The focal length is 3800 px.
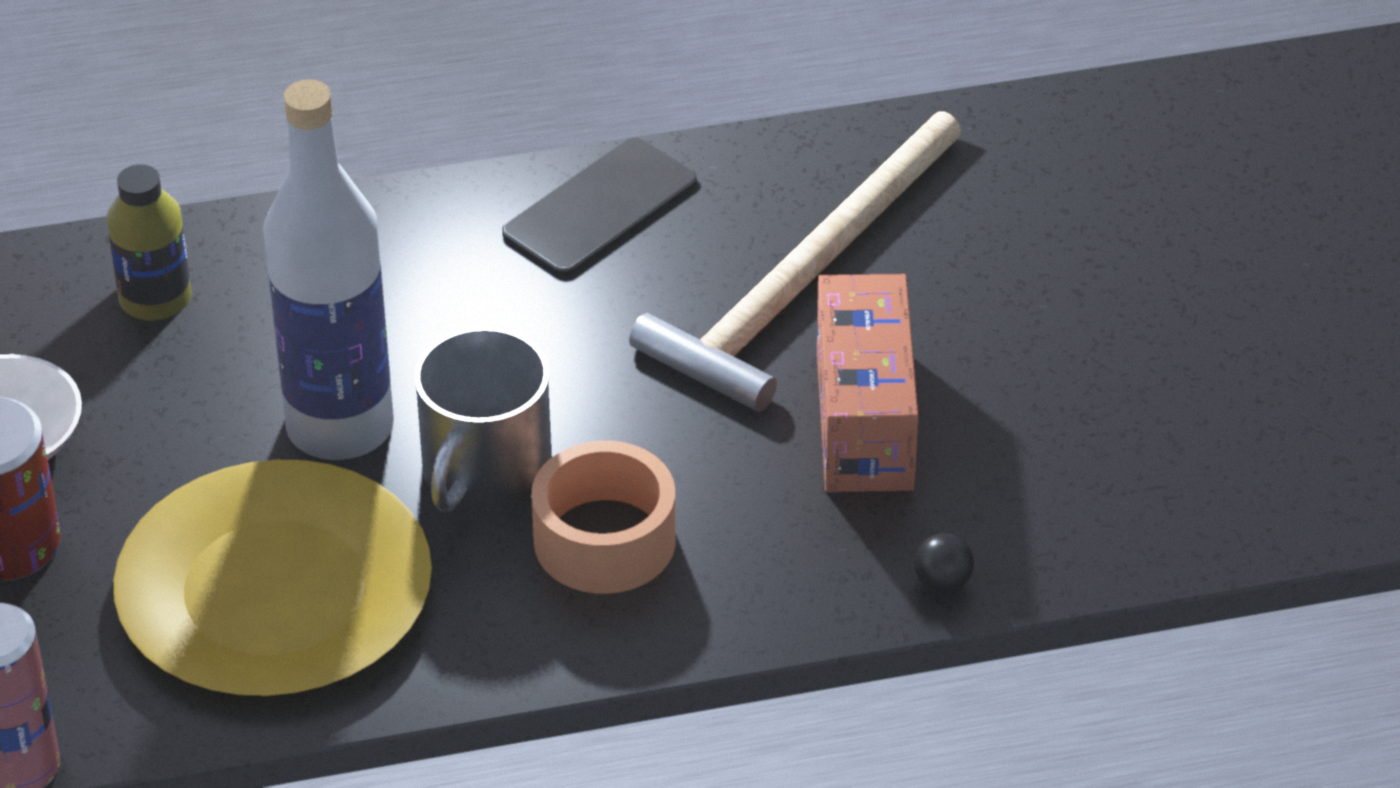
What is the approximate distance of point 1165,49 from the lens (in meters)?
4.239

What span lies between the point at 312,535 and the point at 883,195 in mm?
513

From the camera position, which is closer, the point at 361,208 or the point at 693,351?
the point at 361,208

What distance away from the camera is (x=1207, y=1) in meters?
4.298

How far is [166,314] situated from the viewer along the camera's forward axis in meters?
2.733

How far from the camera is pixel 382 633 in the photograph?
2.505 meters

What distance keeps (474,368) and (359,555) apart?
15.8cm

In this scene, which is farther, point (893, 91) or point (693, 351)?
point (893, 91)

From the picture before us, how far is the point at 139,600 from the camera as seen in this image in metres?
2.527

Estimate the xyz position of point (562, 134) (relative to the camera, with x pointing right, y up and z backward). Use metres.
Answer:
(-0.150, 0.283, -4.141)

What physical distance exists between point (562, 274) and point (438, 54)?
4.968 ft

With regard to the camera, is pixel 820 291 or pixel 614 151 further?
pixel 614 151

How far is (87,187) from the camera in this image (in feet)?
13.393

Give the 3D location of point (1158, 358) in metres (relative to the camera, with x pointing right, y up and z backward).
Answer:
(0.326, 0.025, -2.704)

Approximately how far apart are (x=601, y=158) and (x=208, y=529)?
18.00 inches

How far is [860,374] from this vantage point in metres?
2.588

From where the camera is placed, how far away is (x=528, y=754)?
138.95 inches

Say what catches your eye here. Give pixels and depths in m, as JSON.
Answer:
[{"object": "plate", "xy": [272, 577], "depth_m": 2.554}, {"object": "bottle", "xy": [326, 292], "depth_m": 2.522}]
